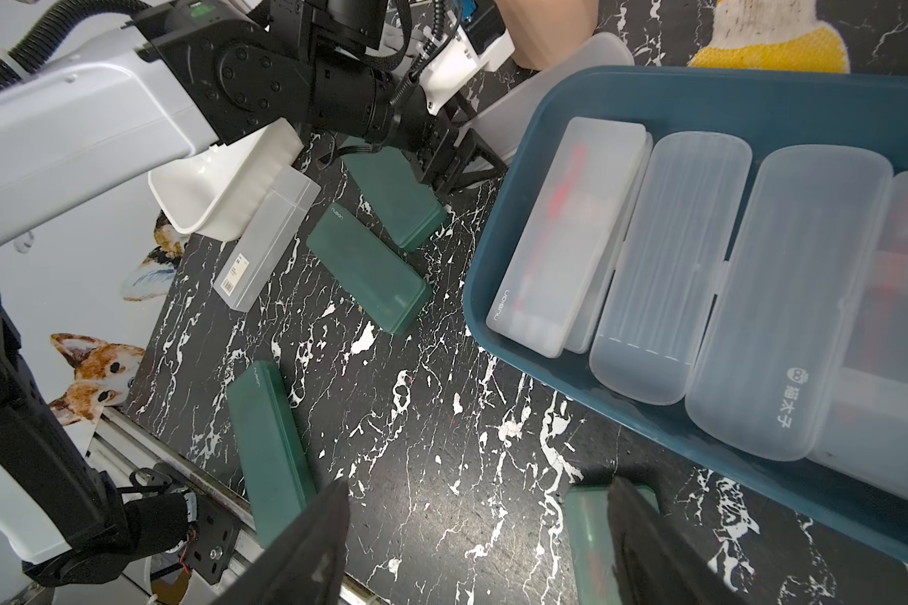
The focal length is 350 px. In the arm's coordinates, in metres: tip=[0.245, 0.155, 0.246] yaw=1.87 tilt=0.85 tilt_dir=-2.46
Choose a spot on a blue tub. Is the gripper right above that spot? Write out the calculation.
Blue tub: pixel (731, 109)
Where the gripper would land: (585, 444)
Offset right in the image ≈ 0.139 m
Offset up in the image ≈ 0.240 m
Image right, in the arm's axes = (cos(yaw), sin(yaw)) = (cos(1.87), sin(1.87)) = (-0.295, 0.956)
Image up, in the arm's axes = (-sin(yaw), cos(yaw)) = (-0.956, -0.295)
Move = offset right * image right + offset up * image up = 0.139 * (-0.295, 0.956) + 0.240 * (-0.956, -0.295) = (-0.270, 0.062) m
Goal = tip + move = (0.245, 0.155) + (-0.270, 0.062) = (-0.025, 0.217) m
Length of the move = sqrt((-0.270)^2 + 0.062^2) = 0.277 m
Lined up (within 0.02 m)? 0.277 >= 0.02, so no
